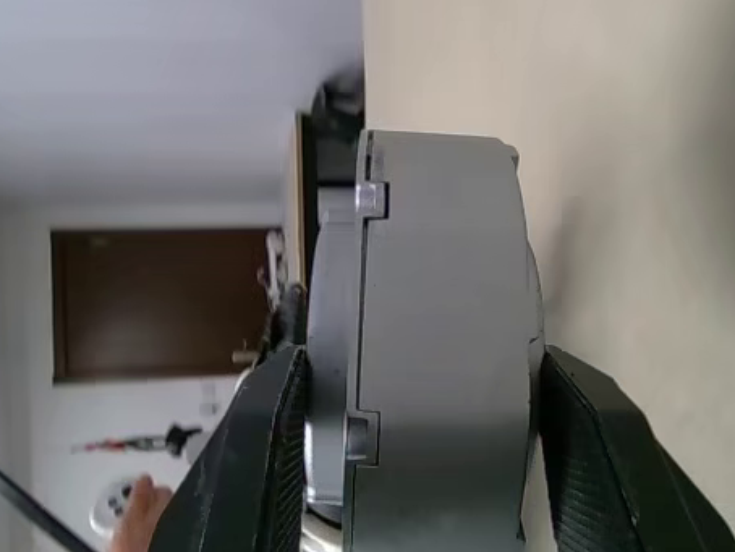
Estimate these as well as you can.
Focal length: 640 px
Question: Is the spot at (622, 311) farther from the camera than the spot at (292, 543)? (yes/no)
Answer: yes

Question: Camera-to-spot at (373, 332) range in centimeters? Answer in a sentence.
Answer: Relative to the camera, the spot at (373, 332) sits at a depth of 9.0 cm.

Question: which one is more distant the spot at (454, 392) or the spot at (238, 528)
Answer in a sentence.
Answer: When the spot at (454, 392) and the spot at (238, 528) are compared by camera distance, the farther is the spot at (454, 392).

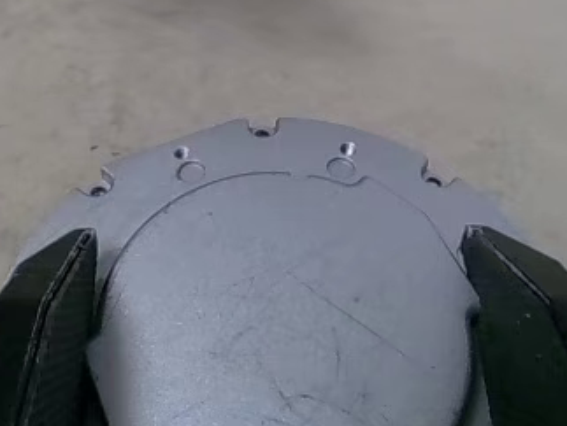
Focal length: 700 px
Question: Is the spot at (469, 120) farther from the camera than the spot at (499, 339)? (yes/no)
Answer: yes

Question: Camera-to-spot at (306, 51) range in centimeters? Answer in a sentence.
Answer: Relative to the camera, the spot at (306, 51) sits at a depth of 16.7 cm.

Question: which one is more distant the spot at (57, 186) or the spot at (95, 342)
Answer in a sentence.
Answer: When the spot at (57, 186) and the spot at (95, 342) are compared by camera distance, the farther is the spot at (57, 186).

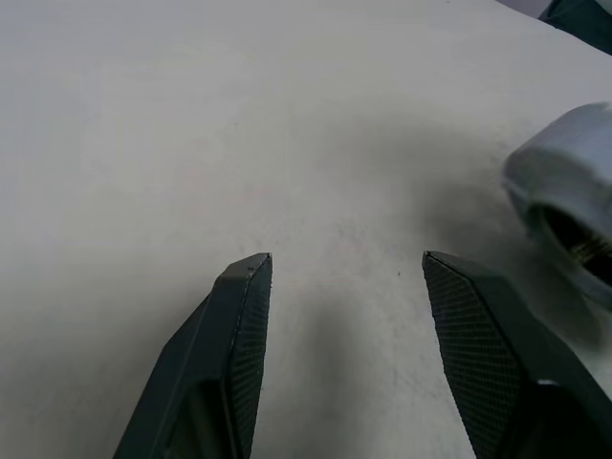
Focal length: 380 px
Question: Is the spot at (396, 233) farther from the camera than the spot at (309, 330)? (yes/no)
Answer: yes

Question: Camera-to-spot at (311, 395) range in centimeters? Answer in a sentence.
Answer: Relative to the camera, the spot at (311, 395) sits at a depth of 11.2 cm.

Question: which one is more distant the spot at (537, 339) or the spot at (356, 408)
Answer in a sentence.
Answer: When the spot at (537, 339) and the spot at (356, 408) are compared by camera distance, the farther is the spot at (356, 408).

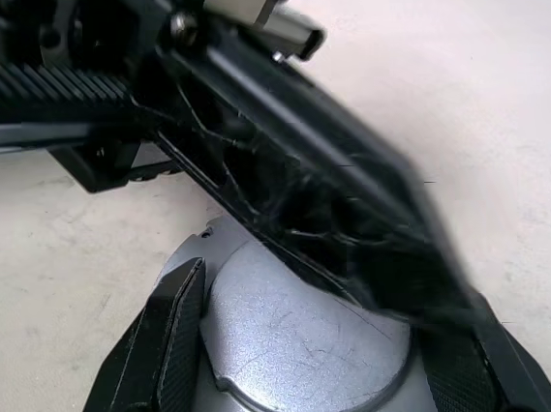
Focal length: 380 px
Question: Is the spot at (153, 35) farther from the camera than the spot at (519, 309)? (yes/no)
Answer: no

Question: Camera-to-spot at (322, 141) range in centimeters? Answer in a sentence.
Answer: Relative to the camera, the spot at (322, 141) sits at a depth of 6.5 cm.

Question: which one is more distant the spot at (19, 239) or the spot at (83, 131)
Answer in a sentence.
Answer: When the spot at (19, 239) and the spot at (83, 131) are compared by camera distance, the farther is the spot at (19, 239).

